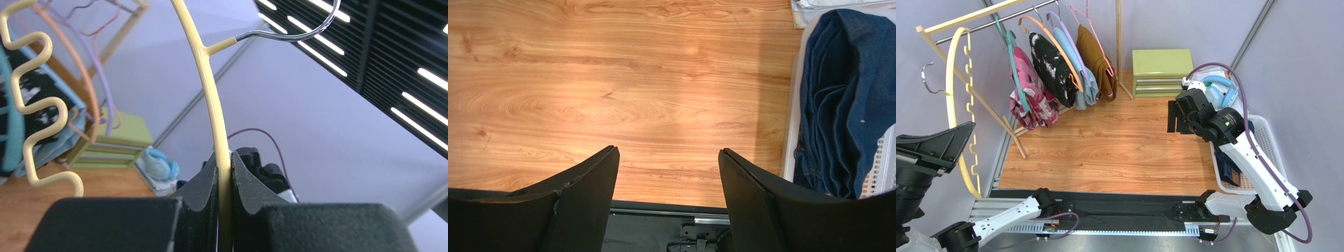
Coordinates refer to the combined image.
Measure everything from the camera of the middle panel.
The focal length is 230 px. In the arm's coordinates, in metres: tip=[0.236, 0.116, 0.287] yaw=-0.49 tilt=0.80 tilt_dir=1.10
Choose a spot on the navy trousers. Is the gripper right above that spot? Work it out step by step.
Navy trousers: pixel (842, 105)
Where the gripper would land: (674, 122)
Error right in the image ≈ 0.193 m
Error up in the image ≈ 0.028 m
Image right, in the arm's axes = (cos(yaw), sin(yaw)) = (cos(-0.49), sin(-0.49)) = (0.882, -0.471)
Image up, in the arm's axes = (-sin(yaw), cos(yaw)) = (0.471, 0.882)
Move = error right * image right + error up * image up = 0.193 * (0.882, -0.471) + 0.028 * (0.471, 0.882) = (0.183, -0.066) m
Goal = tip + move = (0.236, 0.116) + (0.183, -0.066) = (0.419, 0.050) m
Distance to move = sqrt(0.183^2 + (-0.066)^2) = 0.195 m
Lined up (within 0.02 m)? 0.195 >= 0.02, so no
